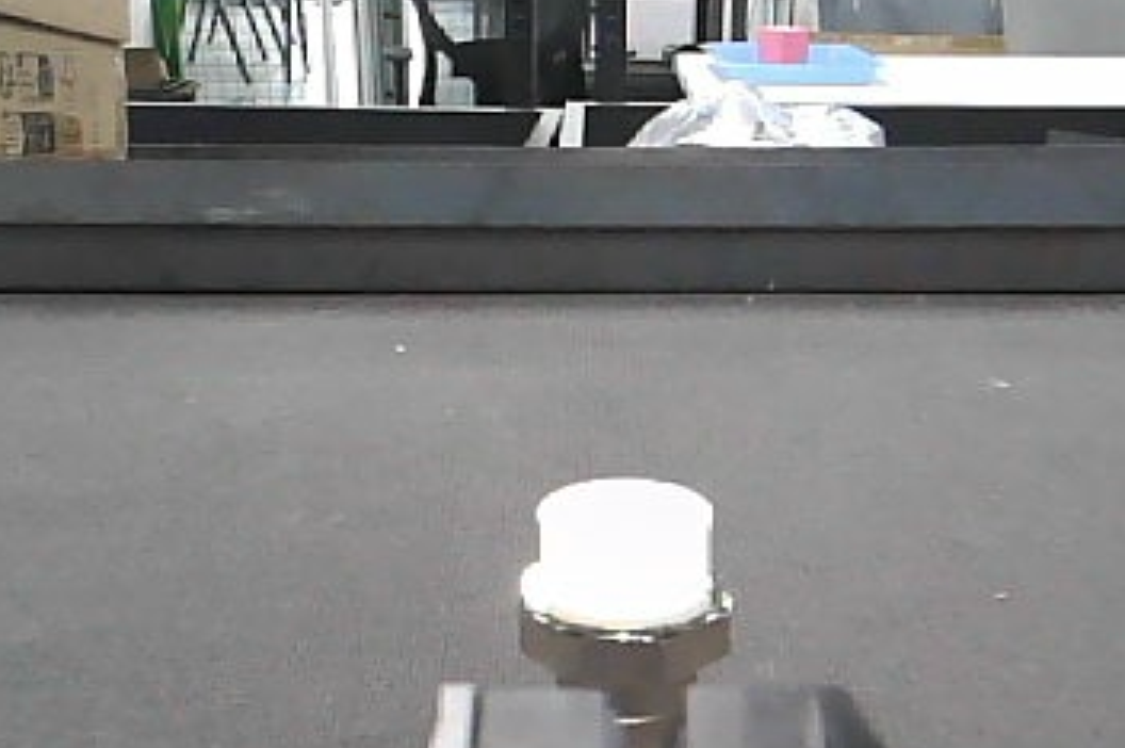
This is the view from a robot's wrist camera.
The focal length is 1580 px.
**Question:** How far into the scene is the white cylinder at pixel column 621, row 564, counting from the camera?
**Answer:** 0.346 m

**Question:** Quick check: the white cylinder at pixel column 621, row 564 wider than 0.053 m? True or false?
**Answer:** false

